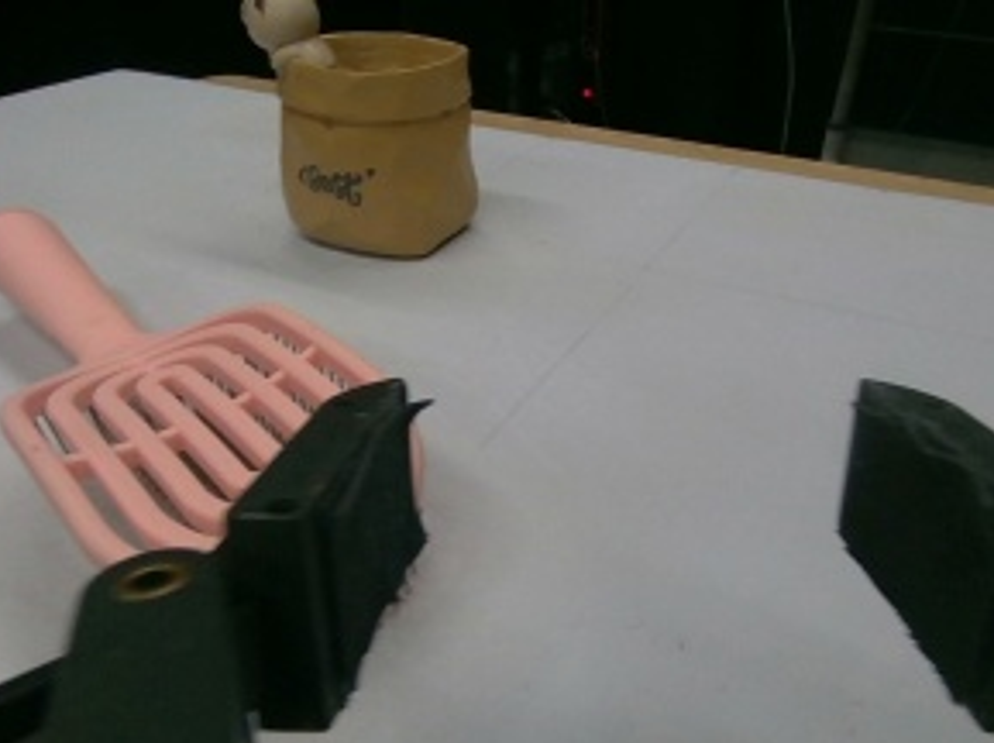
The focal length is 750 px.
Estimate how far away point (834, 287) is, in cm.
29.5
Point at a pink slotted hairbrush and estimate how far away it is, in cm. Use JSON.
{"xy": [166, 404], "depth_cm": 17.2}
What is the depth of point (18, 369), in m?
0.248
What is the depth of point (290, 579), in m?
0.070
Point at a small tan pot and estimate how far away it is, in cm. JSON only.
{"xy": [373, 139], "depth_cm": 28.5}
